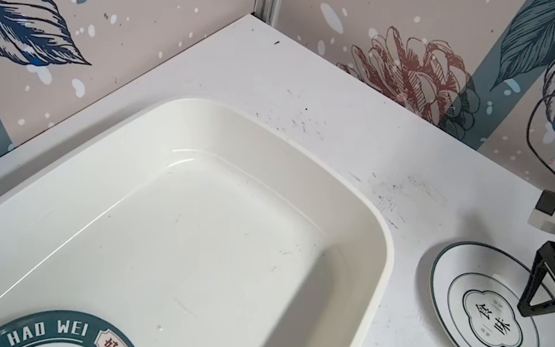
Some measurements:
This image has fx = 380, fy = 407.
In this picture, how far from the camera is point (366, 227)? 44.1 cm
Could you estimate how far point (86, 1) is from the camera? 49.7 cm
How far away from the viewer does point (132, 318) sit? 37.9 cm
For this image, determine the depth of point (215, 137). 51.0 cm
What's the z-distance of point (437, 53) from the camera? 72.0 cm
